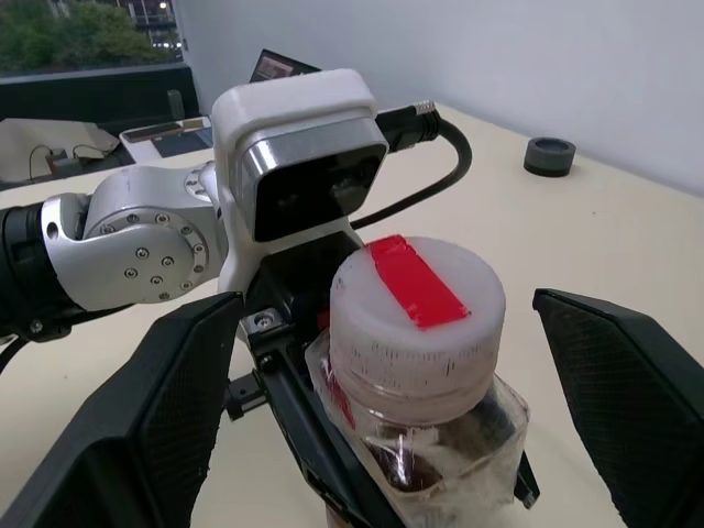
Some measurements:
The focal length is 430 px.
Measured from the camera, the white cap at [416, 376] is nine centimetres away.
A grasp on the dark round lid at [548, 154] requires a jaw opening of about six centimetres.
Looking at the dark round lid at [548, 154] and the red label strip at [431, 305], what sits nearer the lens is the red label strip.
